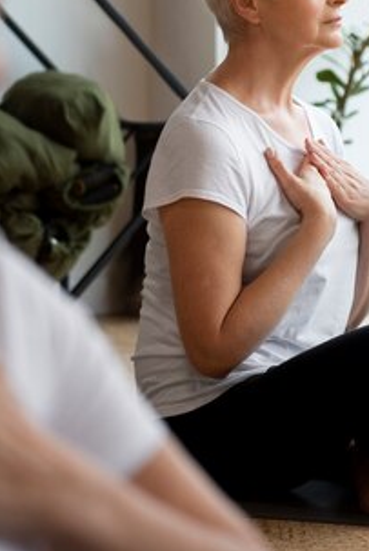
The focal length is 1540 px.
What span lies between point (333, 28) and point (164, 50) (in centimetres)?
237

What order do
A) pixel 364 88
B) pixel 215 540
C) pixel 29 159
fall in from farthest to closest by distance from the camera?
pixel 364 88 > pixel 29 159 > pixel 215 540

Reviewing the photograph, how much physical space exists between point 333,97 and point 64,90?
1.23 metres

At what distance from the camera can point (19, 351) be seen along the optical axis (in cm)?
77

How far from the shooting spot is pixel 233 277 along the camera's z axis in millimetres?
2436

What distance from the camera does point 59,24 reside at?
4774 mm

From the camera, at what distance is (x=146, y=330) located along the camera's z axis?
103 inches

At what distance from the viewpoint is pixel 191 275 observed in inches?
95.2

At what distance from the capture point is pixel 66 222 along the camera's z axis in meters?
3.97

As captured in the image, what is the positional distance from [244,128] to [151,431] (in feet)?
5.91

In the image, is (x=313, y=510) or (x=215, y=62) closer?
(x=313, y=510)

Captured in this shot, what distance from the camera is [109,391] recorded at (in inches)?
30.7

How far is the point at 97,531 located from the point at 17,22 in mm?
4084

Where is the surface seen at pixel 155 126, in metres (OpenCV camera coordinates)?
(-0.09, -0.45, 4.65)

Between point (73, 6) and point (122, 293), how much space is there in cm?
93

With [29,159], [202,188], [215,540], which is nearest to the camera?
[215,540]

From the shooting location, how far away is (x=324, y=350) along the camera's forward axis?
8.27 ft

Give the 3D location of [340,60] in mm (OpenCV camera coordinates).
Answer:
(505, -693, 4943)

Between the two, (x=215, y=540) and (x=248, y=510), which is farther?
(x=248, y=510)

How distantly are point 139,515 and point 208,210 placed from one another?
1706 mm

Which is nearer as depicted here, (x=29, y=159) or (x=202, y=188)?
(x=202, y=188)

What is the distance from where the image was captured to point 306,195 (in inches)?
100

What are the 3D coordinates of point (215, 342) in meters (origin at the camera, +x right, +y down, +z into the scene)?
(0.05, 0.11, 2.45)
